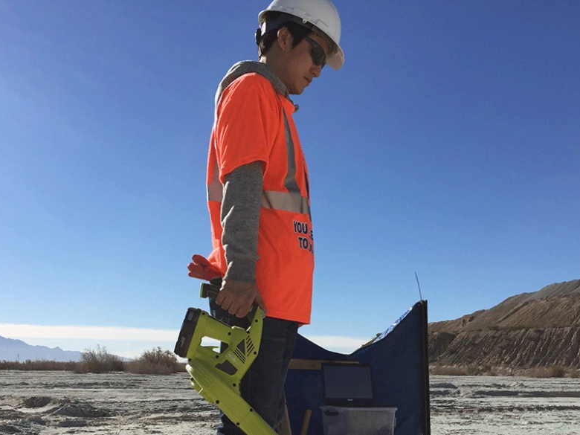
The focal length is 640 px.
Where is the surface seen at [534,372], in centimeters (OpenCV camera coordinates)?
(1401, 886, 3683)

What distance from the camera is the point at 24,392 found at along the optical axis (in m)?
10.2

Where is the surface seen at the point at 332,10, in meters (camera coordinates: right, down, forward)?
(0.16, -0.77, 2.38)

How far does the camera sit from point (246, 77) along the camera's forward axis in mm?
2150

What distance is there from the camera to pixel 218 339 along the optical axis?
2.04 m

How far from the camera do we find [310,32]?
234 cm

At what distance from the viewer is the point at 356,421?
11.6ft

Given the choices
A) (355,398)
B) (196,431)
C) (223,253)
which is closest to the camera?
(223,253)

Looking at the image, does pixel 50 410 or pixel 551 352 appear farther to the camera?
pixel 551 352

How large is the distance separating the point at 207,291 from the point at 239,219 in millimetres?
251

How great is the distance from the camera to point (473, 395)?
41.7 ft

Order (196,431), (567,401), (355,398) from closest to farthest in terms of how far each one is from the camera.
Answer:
(355,398) → (196,431) → (567,401)

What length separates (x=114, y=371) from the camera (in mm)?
19744

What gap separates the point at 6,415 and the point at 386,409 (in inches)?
211

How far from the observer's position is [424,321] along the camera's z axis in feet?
13.3

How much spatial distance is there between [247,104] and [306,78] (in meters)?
0.37

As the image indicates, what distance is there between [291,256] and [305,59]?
75cm

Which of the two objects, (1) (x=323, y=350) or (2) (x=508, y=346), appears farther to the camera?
(2) (x=508, y=346)

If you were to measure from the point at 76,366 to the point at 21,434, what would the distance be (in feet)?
47.2

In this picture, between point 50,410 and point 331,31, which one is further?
point 50,410

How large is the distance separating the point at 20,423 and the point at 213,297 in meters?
5.25

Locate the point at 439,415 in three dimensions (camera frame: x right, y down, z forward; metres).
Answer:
(1.95, 2.57, 8.35)

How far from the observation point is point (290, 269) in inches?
82.8
